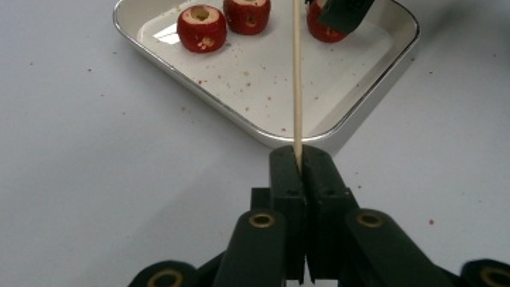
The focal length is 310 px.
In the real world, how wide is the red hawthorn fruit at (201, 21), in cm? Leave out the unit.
2.8
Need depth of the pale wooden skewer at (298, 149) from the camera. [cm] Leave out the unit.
9.5
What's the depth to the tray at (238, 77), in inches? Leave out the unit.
7.0
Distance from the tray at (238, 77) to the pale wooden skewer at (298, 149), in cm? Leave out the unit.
9.6
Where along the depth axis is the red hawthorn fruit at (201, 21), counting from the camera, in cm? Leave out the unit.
17.3
